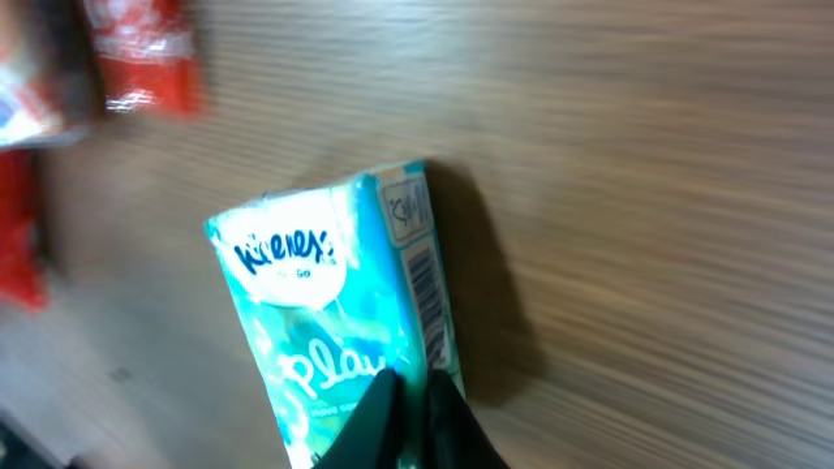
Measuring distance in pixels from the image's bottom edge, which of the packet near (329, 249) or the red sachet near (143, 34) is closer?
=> the packet
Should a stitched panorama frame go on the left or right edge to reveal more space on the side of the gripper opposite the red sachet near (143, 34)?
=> right
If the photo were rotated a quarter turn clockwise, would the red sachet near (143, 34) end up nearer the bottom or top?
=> top
